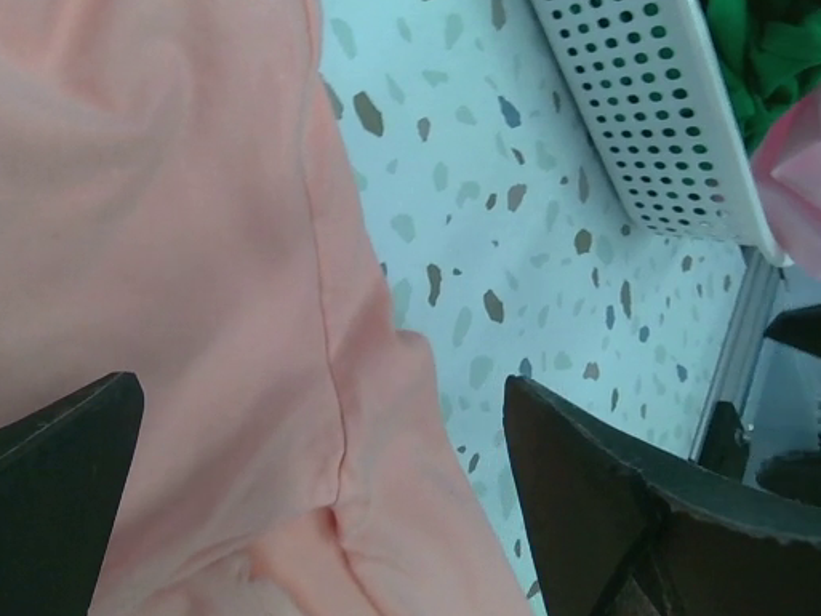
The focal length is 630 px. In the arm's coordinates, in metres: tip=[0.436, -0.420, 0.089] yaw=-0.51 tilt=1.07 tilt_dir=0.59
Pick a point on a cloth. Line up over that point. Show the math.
Cloth: at (93, 173)
Going straight down, the gripper lands at: (182, 364)
Offset right in the image ≈ -0.030 m
Offset up in the image ≈ 0.059 m
Image right, in the arm's axes = (cos(yaw), sin(yaw)) = (cos(-0.51), sin(-0.51)) = (0.873, -0.488)
Image up, in the arm's axes = (-sin(yaw), cos(yaw)) = (0.488, 0.873)
Move = offset right × image right + offset up × image up = -0.030 × (0.873, -0.488) + 0.059 × (0.488, 0.873) = (0.003, 0.066) m
New position = tip + move = (0.436, -0.420) + (0.003, 0.066) = (0.439, -0.354) m
Length of the move = √(0.003² + 0.066²) = 0.066 m
Lined up before the move (within 0.02 m)? 0.066 ≥ 0.02, so no
